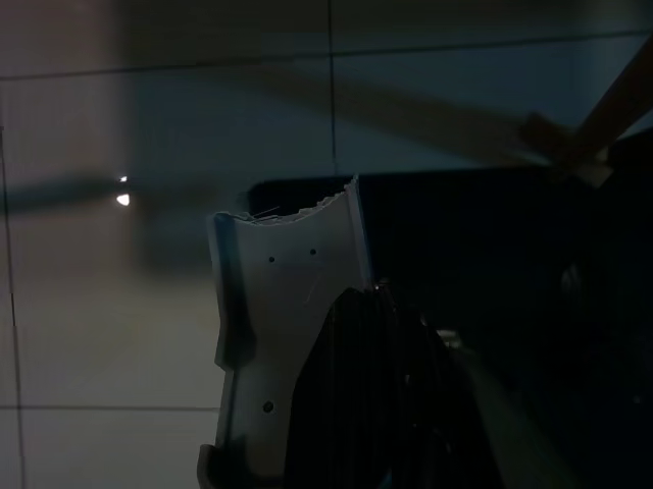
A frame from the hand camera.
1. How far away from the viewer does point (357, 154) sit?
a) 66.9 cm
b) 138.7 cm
a
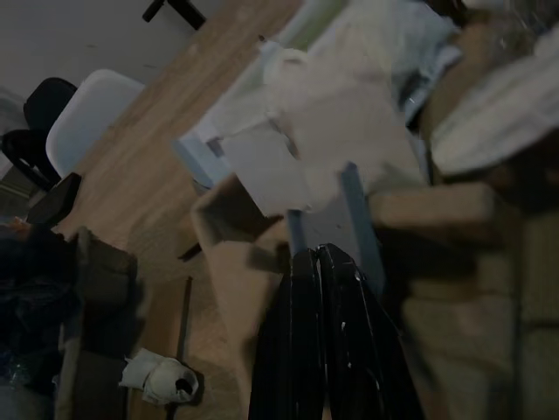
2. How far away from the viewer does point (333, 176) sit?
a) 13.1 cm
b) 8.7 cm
a
